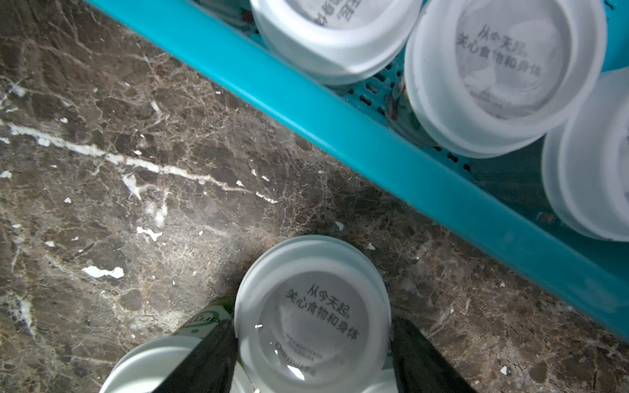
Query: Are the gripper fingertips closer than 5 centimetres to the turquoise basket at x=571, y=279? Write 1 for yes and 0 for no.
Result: 0
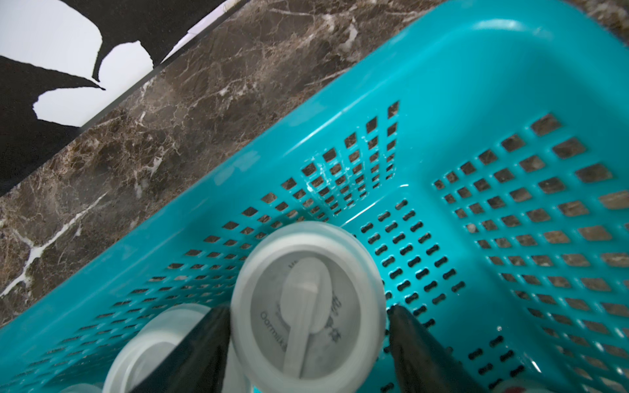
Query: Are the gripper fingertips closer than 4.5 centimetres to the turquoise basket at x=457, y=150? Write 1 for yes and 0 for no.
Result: 0
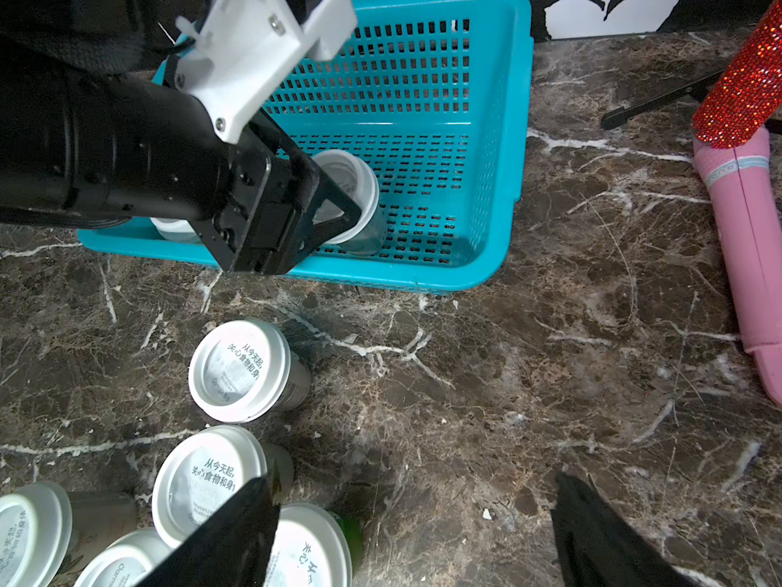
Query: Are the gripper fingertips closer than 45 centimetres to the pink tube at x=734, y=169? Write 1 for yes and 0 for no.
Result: 1
